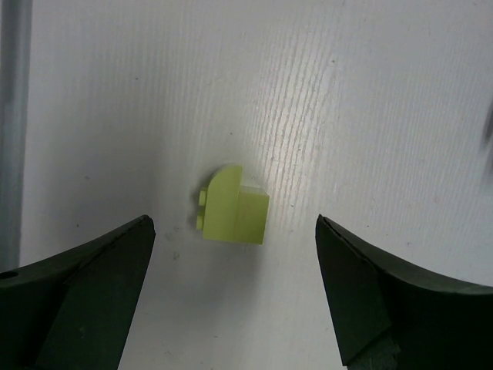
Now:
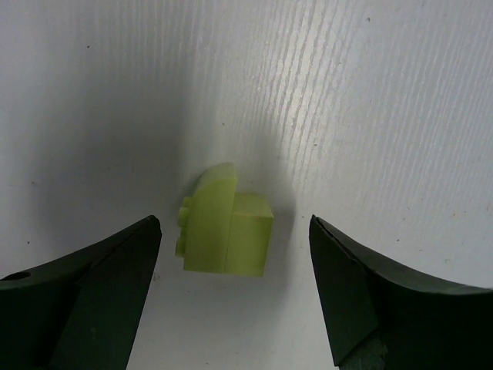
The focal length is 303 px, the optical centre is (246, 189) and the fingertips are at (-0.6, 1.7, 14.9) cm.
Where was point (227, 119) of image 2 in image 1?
[234, 130]
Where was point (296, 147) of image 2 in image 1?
[286, 151]
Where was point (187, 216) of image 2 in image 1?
[205, 199]
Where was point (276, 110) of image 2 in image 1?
[270, 124]
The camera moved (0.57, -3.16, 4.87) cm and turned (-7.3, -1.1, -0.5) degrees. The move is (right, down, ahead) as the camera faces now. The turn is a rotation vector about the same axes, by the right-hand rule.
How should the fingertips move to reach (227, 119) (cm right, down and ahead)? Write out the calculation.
Match in image 1: (234, 130)
Lens distortion: small
Corrected for the turn = (234, 130) rotated by (7.3, 1.1, 0.5) degrees = (240, 89)
Parallax in y = 89 − 119 = -30 px
Pixels from centre = 89 − 189 = -100 px
Depth = (focal length × move down − pixels from centre × move ahead) ÷ parallax = (303 × (-3.16) − (-100) × 4.87) ÷ (-30) = (-957.48 − (-487)) ÷ (-30) = -470.48 ÷ (-30) = 15.7 cm
Right of the camera = (x − centre x) × depth ÷ focal length = (227 − 246) × 15.7 ÷ 303 = -1.0 cm
Down from the camera = (y − centre y) × depth ÷ focal length = (119 − 189) × 15.7 ÷ 303 = -3.6 cm
From the fingertips = (right, down, depth) − fingertips = (-1.0, -3.6, 15.7) − (-0.6, 1.7, 14.9) = (-0.4, -5.3, 0.8) cm
Would the fingertips close on that exact spot? no
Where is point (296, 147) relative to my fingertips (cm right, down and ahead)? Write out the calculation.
Match in image 1: (286, 151)
Lens distortion: small
Corrected for the turn = (286, 151) rotated by (7.3, 1.1, 0.5) degrees = (294, 111)
Parallax in y = 111 − 147 = -36 px
Pixels from centre = 111 − 189 = -78 px
Depth = (focal length × move down − pixels from centre × move ahead) ÷ parallax = (303 × (-3.16) − (-78) × 4.87) ÷ (-36) = (-957.48 − (-379.86)) ÷ (-36) = -577.62 ÷ (-36) = 16.0 cm
Right of the camera = (x − centre x) × depth ÷ focal length = (296 − 246) × 16.0 ÷ 303 = 2.6 cm
Down from the camera = (y − centre y) × depth ÷ focal length = (147 − 189) × 16.0 ÷ 303 = -2.2 cm
From the fingertips = (right, down, depth) − fingertips = (2.6, -2.2, 16.0) − (-0.6, 1.7, 14.9) = (3.2, -3.9, 1.1) cm
Would the fingertips close on that exact spot? no
